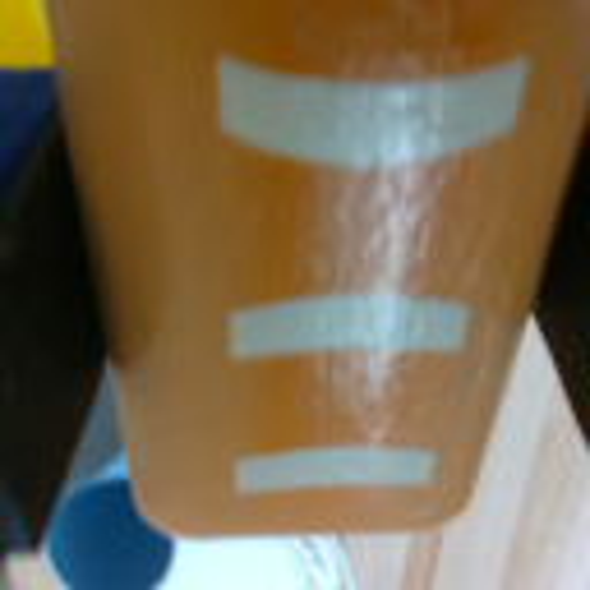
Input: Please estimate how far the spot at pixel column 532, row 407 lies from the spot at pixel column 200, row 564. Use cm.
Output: 31.1 centimetres
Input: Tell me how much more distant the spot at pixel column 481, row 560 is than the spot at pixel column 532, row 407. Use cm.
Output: 7.9 centimetres
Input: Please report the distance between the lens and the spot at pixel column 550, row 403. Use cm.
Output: 47.7 centimetres
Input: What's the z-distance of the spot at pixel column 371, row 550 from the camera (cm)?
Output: 53.9 centimetres
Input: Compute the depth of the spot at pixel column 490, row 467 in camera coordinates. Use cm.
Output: 50.5 centimetres
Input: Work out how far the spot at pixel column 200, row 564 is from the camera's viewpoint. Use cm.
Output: 52.7 centimetres
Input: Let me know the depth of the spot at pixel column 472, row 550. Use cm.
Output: 55.1 centimetres
